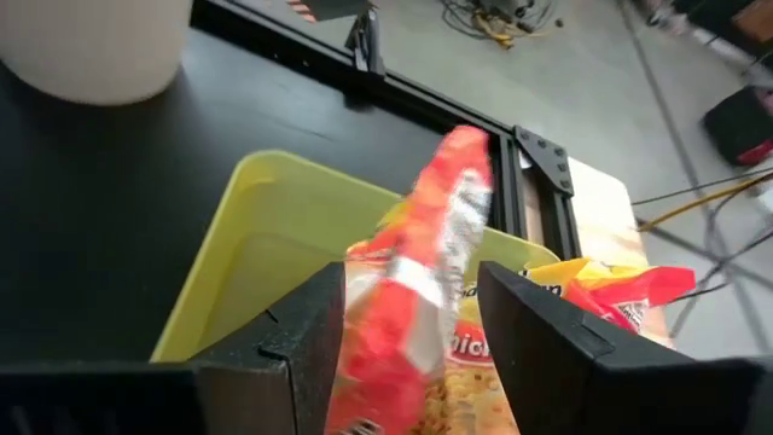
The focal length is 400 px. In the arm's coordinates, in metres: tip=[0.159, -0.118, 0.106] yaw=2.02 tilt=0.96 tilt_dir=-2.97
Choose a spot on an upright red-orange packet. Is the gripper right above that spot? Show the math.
Upright red-orange packet: at (422, 290)
Going straight down, the gripper lands at: (416, 286)
Gap right in the picture ~ 0.002 m
Gap up in the picture ~ -0.001 m
Picture right, in the arm's axes = (cos(yaw), sin(yaw)) = (cos(2.02), sin(2.02)) = (-0.434, 0.901)
Picture up, in the arm's axes = (-sin(yaw), cos(yaw)) = (-0.901, -0.434)
Move = gap right * picture right + gap up * picture up = 0.002 * (-0.434, 0.901) + (-0.001) * (-0.901, -0.434) = (0.000, 0.002) m
New position = tip + move = (0.159, -0.118) + (0.000, 0.002) = (0.159, -0.116) m
Distance to move = sqrt(0.000**2 + 0.002**2) = 0.002 m
Lined up (within 0.02 m)? 0.002 < 0.02, so yes
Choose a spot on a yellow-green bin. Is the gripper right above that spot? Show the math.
Yellow-green bin: at (253, 230)
Going straight down, the gripper lands at: (416, 286)
Gap right in the picture ~ -0.047 m
Gap up in the picture ~ 0.069 m
Picture right, in the arm's axes = (cos(yaw), sin(yaw)) = (cos(2.02), sin(2.02)) = (-0.434, 0.901)
Picture up, in the arm's axes = (-sin(yaw), cos(yaw)) = (-0.901, -0.434)
Move = gap right * picture right + gap up * picture up = -0.047 * (-0.434, 0.901) + 0.069 * (-0.901, -0.434) = (-0.042, -0.072) m
New position = tip + move = (0.159, -0.118) + (-0.042, -0.072) = (0.117, -0.190) m
Distance to move = sqrt((-0.042)**2 + (-0.072)**2) = 0.083 m
Lined up (within 0.02 m)? 0.083 >= 0.02, so no
